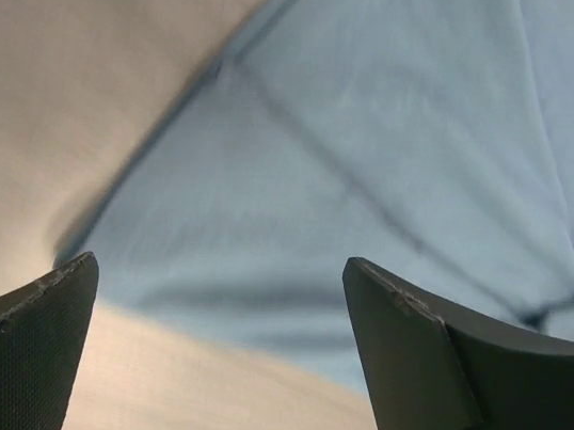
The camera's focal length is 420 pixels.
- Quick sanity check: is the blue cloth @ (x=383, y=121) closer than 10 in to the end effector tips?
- Yes.
